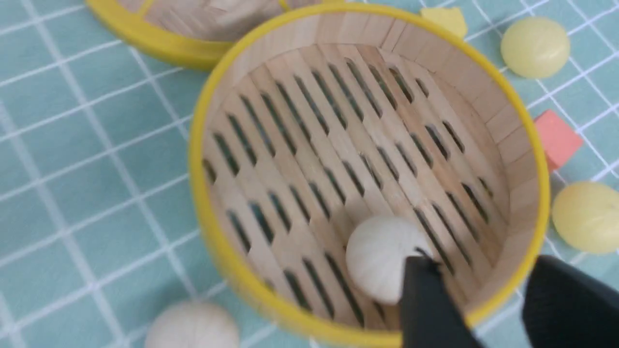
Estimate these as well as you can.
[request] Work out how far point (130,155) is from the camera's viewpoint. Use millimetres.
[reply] The depth is 296 mm.
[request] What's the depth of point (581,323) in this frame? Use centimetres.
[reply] Looks like 9.2 cm.
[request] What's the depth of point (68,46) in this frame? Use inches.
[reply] The depth is 12.4 in.
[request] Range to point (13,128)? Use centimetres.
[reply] 28.8 cm, roughly.
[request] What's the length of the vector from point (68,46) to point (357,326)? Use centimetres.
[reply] I get 27.7 cm.
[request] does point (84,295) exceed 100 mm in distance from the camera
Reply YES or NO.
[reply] YES.
